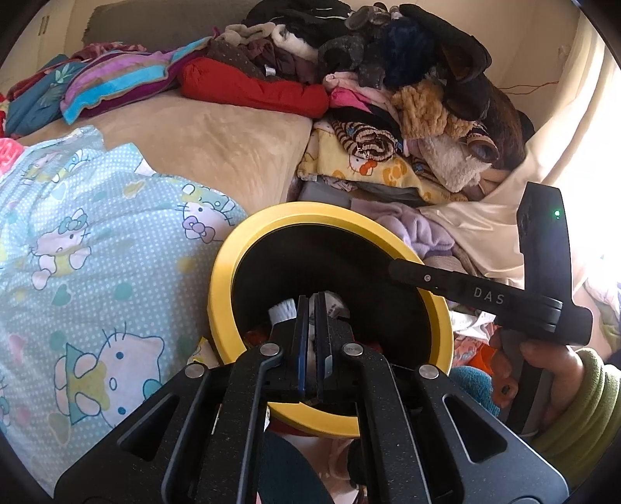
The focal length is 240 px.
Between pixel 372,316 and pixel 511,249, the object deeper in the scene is pixel 511,249.
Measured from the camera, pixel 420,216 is 22.8 inches away.
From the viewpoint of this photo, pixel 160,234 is 8.6 inches away.
